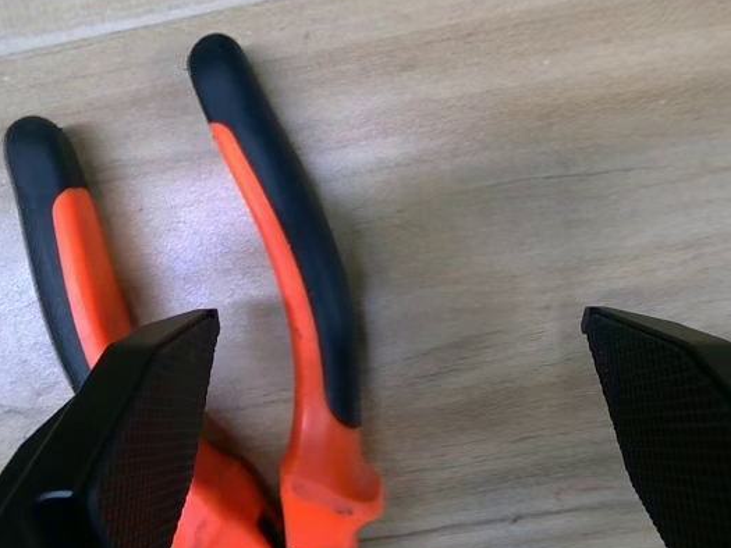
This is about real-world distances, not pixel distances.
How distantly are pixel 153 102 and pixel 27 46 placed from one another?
1.23 inches

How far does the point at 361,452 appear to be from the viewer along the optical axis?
0.11 m

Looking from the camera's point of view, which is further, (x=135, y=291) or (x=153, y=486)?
(x=135, y=291)

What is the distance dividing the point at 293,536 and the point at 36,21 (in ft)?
0.41

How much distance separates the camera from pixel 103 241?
0.11 meters

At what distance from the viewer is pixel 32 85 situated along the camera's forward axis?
0.12 meters

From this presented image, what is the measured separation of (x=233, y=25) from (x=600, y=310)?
0.10m

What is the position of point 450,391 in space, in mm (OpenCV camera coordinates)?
(19, 27, 125)

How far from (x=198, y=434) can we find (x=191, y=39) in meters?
0.08

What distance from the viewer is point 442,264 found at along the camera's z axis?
0.397ft

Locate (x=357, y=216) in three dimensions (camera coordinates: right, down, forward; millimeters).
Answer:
(-2, -13, 119)

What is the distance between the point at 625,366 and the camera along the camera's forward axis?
9.0cm

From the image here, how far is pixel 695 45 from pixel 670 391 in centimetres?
8.3

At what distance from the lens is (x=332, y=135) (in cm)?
11.9

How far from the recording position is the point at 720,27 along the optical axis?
119 mm

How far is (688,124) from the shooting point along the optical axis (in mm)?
121

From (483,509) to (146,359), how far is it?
0.09 meters

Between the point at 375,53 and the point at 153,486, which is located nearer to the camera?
the point at 153,486

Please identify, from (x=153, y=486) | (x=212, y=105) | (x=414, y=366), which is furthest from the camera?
(x=414, y=366)

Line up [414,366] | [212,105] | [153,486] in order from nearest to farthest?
[153,486] < [212,105] < [414,366]

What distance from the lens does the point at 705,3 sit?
0.391 feet

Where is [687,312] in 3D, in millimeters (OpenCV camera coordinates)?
(71, 9, 124)

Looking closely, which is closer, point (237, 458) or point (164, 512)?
point (164, 512)
